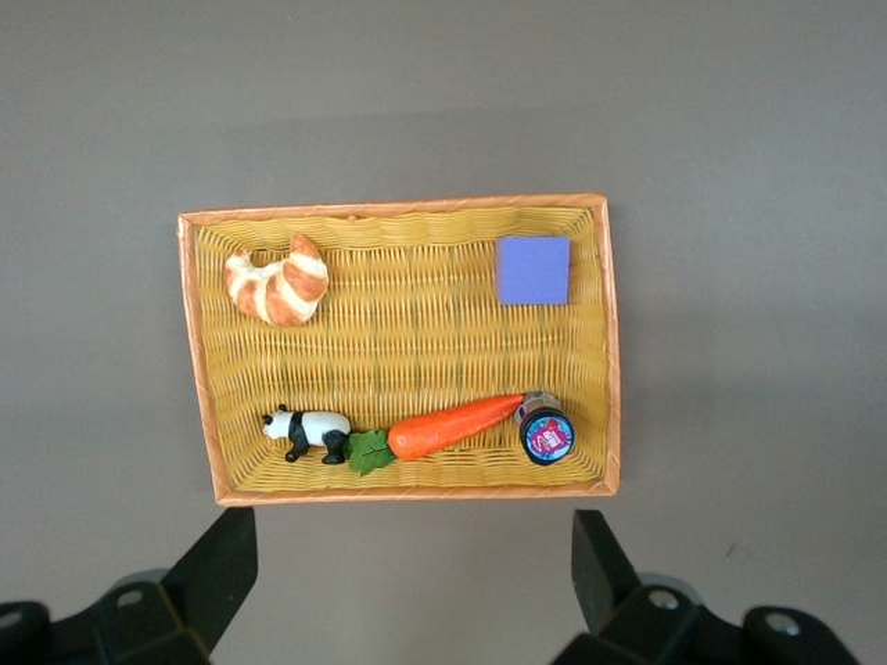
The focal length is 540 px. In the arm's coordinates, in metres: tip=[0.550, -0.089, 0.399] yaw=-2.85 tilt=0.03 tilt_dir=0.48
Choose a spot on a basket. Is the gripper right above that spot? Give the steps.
Basket: pixel (410, 335)
Where the gripper would land: (448, 362)
Gap right in the picture ~ -0.039 m
Gap up in the picture ~ 0.028 m
Picture right, in the arm's axes = (cos(yaw), sin(yaw)) = (cos(-2.85), sin(-2.85)) = (-0.958, -0.287)
Picture up, in the arm's axes = (-sin(yaw), cos(yaw)) = (0.287, -0.958)
Move = gap right * picture right + gap up * picture up = -0.039 * (-0.958, -0.287) + 0.028 * (0.287, -0.958) = (0.045, -0.016) m
Target = tip + move = (0.550, -0.089) + (0.045, -0.016) = (0.595, -0.105) m
Length of the move = sqrt(0.045**2 + (-0.016)**2) = 0.048 m
Lined up (within 0.02 m)? 0.048 >= 0.02, so no
